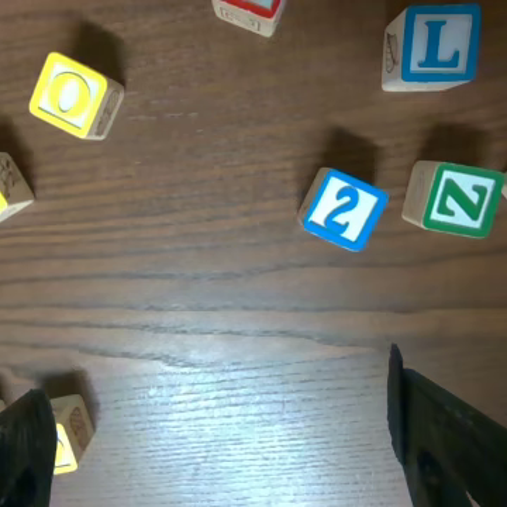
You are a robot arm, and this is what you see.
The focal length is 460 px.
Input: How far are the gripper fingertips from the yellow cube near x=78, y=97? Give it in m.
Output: 0.162 m
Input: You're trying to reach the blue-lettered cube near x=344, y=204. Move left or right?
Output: right
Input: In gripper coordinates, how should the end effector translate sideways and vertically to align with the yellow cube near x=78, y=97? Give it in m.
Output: 0.060 m left, 0.049 m up
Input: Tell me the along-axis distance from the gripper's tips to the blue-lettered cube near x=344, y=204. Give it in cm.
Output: 12.3 cm
